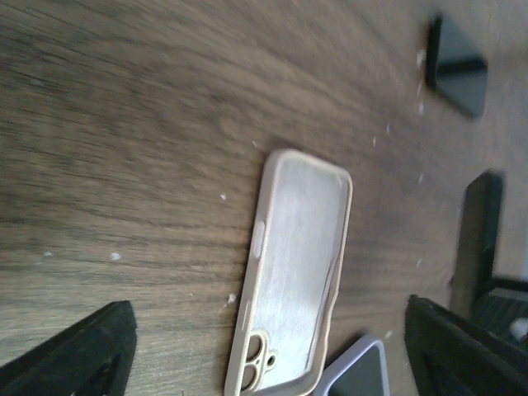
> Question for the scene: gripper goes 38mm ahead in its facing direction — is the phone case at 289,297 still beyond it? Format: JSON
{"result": true}
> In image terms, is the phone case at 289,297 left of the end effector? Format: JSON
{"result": false}
